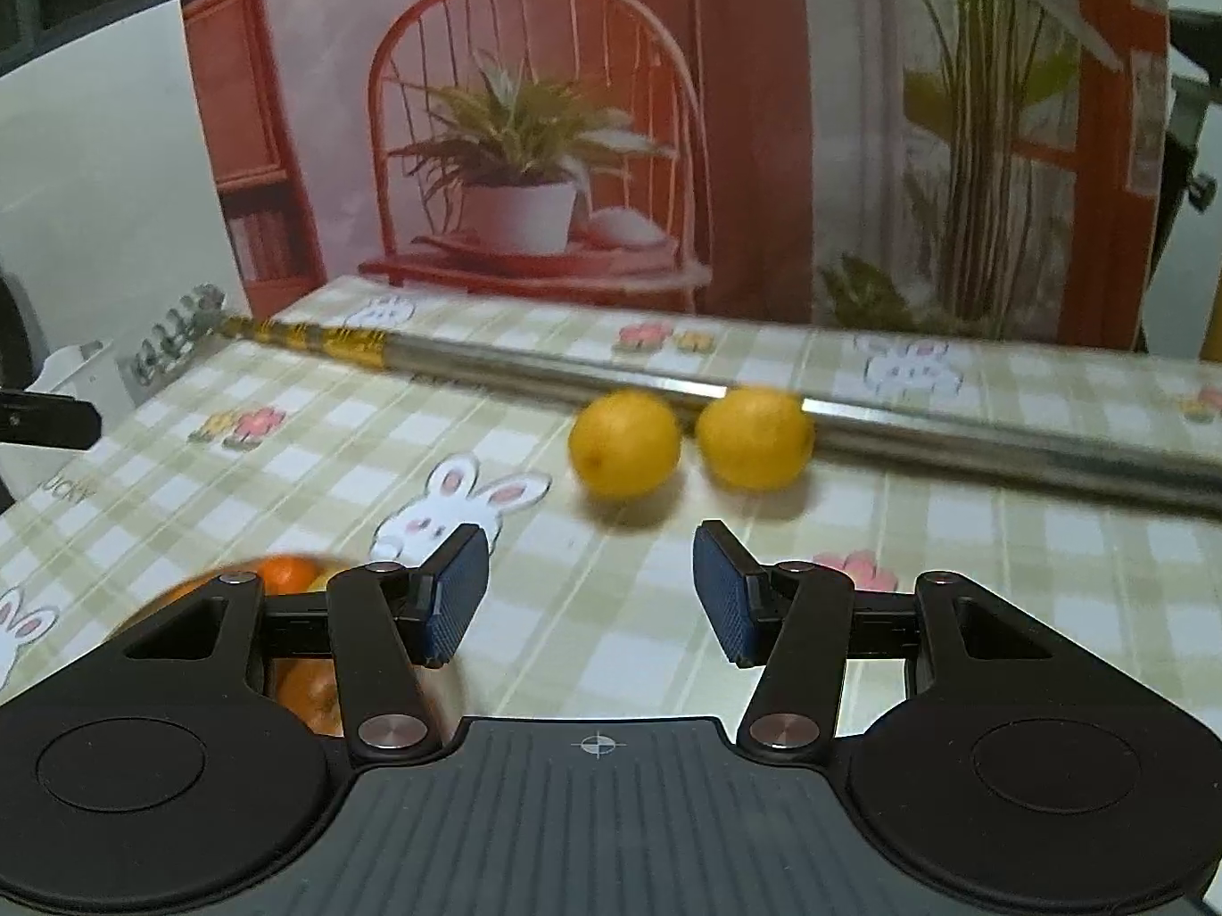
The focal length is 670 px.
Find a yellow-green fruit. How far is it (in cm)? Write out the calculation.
Pixel: (752, 434)
Edge pixels: (696, 438), (813, 438)
Size in the image = 813 - 696 = 117 px
True size: about 6.1 cm
Depth = focal length * true size / size in the image = 670 * 6.1 / 117 = 34.9 cm
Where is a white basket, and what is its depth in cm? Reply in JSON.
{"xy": [83, 370], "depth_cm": 103.5}
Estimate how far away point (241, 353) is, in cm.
57.1
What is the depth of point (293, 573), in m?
0.266
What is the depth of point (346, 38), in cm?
71.1
